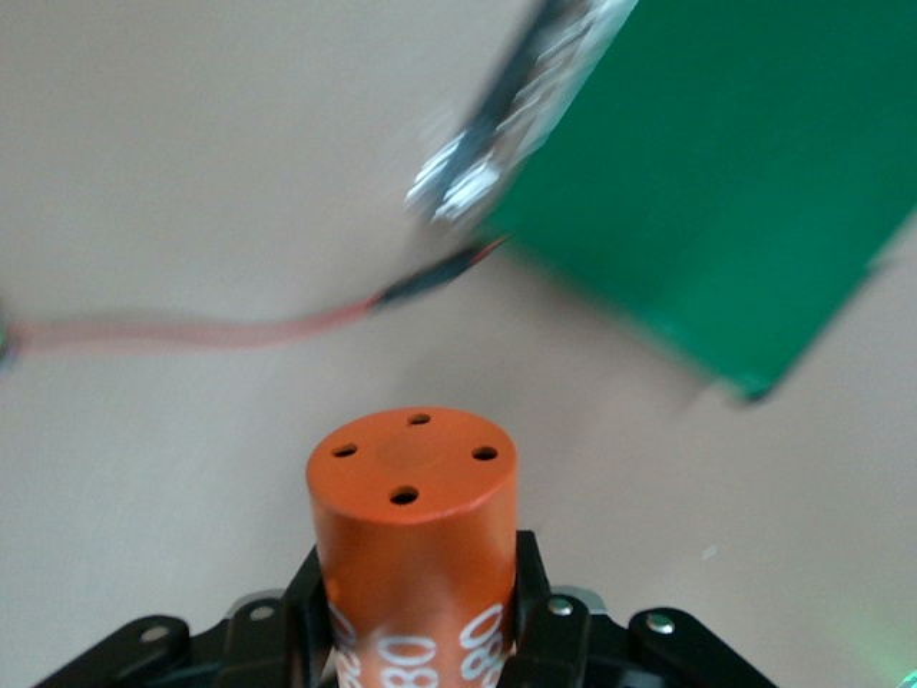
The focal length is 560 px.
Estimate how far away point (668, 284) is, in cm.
22.9
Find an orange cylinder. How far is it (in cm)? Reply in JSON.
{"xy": [411, 486], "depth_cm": 11.3}
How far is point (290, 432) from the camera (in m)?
0.317
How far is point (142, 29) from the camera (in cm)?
24.7
